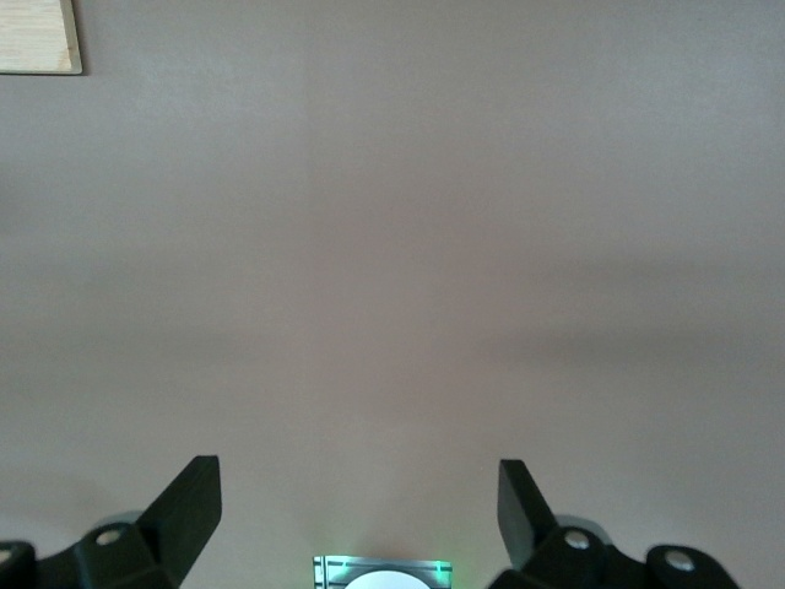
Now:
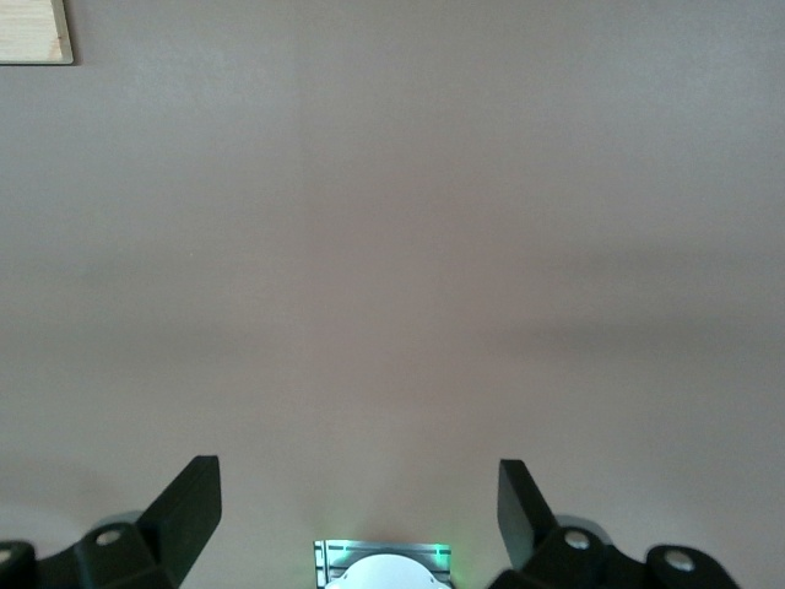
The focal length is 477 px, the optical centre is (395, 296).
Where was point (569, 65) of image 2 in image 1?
[577, 82]
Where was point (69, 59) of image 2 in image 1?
[78, 69]
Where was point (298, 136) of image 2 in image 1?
[305, 149]
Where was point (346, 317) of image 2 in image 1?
[350, 330]
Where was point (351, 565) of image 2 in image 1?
[351, 581]
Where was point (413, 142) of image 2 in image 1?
[421, 157]
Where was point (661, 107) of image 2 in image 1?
[669, 125]
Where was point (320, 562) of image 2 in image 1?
[319, 578]
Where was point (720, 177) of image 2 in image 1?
[727, 195]
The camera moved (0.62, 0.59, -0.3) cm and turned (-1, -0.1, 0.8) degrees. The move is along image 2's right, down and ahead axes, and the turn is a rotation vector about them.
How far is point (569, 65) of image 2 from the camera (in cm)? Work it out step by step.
Same point in image 1: (577, 82)
Lens distortion: small
With the camera's turn undone = (577, 82) rotated by (1, 0.1, -0.8) degrees = (576, 69)
Shift in x = 576 - 569 = 7 px, too small to triangulate
Depth ≈ 47.0 cm
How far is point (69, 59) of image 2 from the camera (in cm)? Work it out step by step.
Same point in image 1: (78, 69)
Lens distortion: small
With the camera's turn undone = (78, 69) rotated by (1, 0.1, -0.8) degrees = (73, 63)
Shift in x = 73 - 69 = 4 px, too small to triangulate
Depth ≈ 48.6 cm
